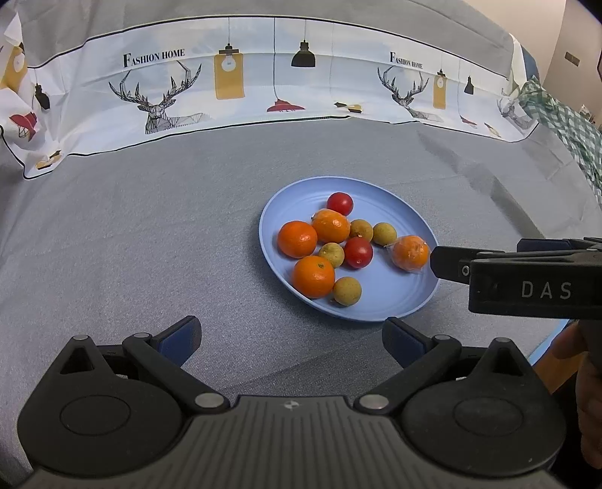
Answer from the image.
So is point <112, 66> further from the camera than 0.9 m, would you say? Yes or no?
No
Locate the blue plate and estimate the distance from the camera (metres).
<395, 305>, 0.261 m
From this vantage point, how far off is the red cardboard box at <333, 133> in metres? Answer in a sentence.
I don't see a red cardboard box.
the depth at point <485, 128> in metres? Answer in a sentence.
It's roughly 0.726 m from the lens.
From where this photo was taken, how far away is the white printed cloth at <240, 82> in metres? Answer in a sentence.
It's roughly 0.517 m from the lens.
